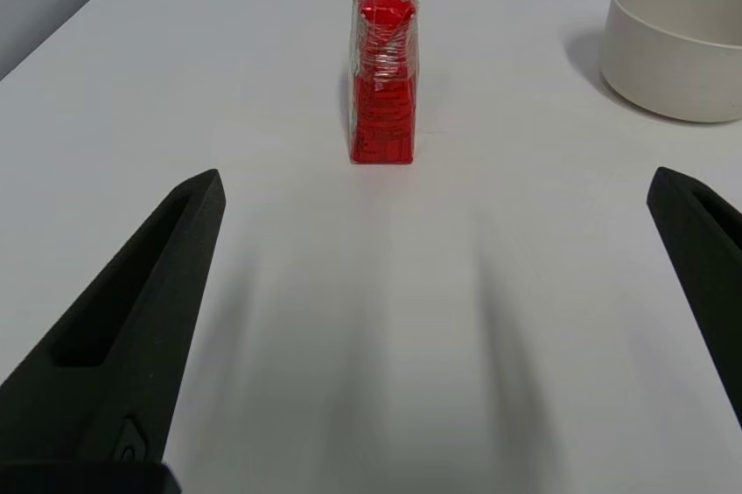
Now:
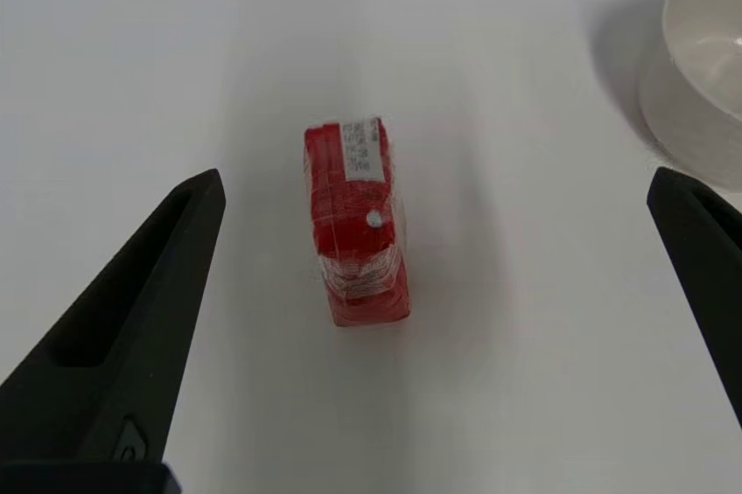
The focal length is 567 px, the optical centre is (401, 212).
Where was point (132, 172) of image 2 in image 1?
[206, 75]
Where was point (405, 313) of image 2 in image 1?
[410, 152]
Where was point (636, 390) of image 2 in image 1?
[597, 213]
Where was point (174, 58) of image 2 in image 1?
[250, 27]
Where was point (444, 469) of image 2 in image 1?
[433, 242]
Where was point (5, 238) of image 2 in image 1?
[98, 97]
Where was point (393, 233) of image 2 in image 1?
[414, 11]
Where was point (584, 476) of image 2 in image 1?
[552, 256]
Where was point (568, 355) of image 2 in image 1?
[541, 190]
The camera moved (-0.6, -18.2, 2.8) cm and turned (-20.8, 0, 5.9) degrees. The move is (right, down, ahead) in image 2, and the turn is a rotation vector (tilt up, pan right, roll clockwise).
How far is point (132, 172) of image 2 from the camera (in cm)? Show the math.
In image 1: (206, 75)
Lens distortion: small
Without the rotation = (206, 75) rotated by (20.8, 0, -5.9) degrees = (146, -149)
Parallax in y = -149 − 172 = -321 px
Pixels from centre = -149 − 212 = -361 px
Depth = (focal length × move down − pixels from centre × move ahead) ÷ parallax = (567 × (-18.2) − (-361) × 2.8) ÷ (-321) = (-10319.4 − (-1010.8)) ÷ (-321) = -9308.6 ÷ (-321) = 29.0 cm
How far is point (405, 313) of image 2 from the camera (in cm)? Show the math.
In image 1: (410, 152)
Lens distortion: small
Without the rotation = (410, 152) rotated by (20.8, 0, -5.9) degrees = (393, -75)
Parallax in y = -75 − 313 = -388 px
Pixels from centre = -75 − 212 = -287 px
Depth = (focal length × move down − pixels from centre × move ahead) ÷ parallax = (567 × (-18.2) − (-287) × 2.8) ÷ (-388) = (-10319.4 − (-803.6)) ÷ (-388) = -9515.8 ÷ (-388) = 24.5 cm
